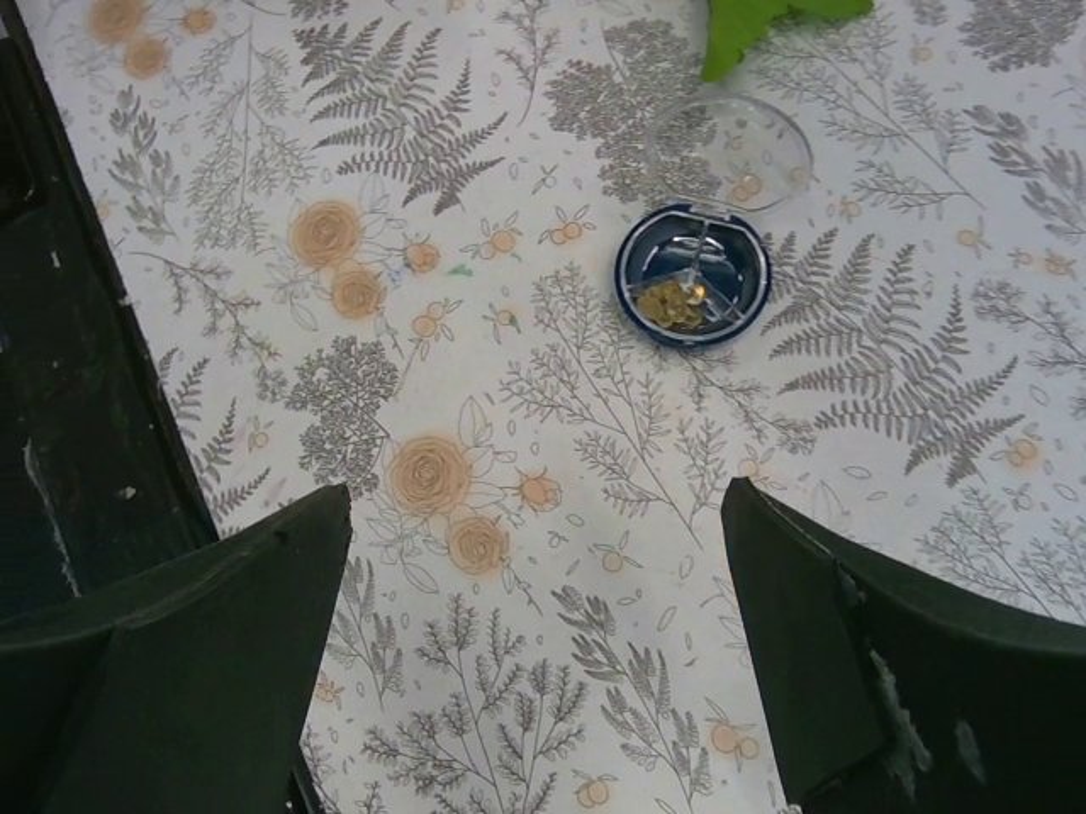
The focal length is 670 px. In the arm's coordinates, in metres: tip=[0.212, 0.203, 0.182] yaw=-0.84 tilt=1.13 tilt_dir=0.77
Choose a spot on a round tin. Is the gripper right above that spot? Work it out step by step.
Round tin: at (693, 299)
Where the gripper would land: (577, 545)
Offset right in the image ≈ 0.058 m
Offset up in the image ≈ 0.114 m
Image right, in the arm's axes = (cos(yaw), sin(yaw)) = (cos(-0.84), sin(-0.84)) = (0.667, -0.745)
Image up, in the arm's axes = (-sin(yaw), cos(yaw)) = (0.745, 0.667)
Move = offset right · image right + offset up · image up = 0.058 · (0.667, -0.745) + 0.114 · (0.745, 0.667) = (0.124, 0.033) m
New position = tip + move = (0.212, 0.203) + (0.124, 0.033) = (0.336, 0.236) m
Distance to move = √(0.124² + 0.033²) = 0.128 m
Lined up (within 0.02 m)? 0.128 ≥ 0.02, so no
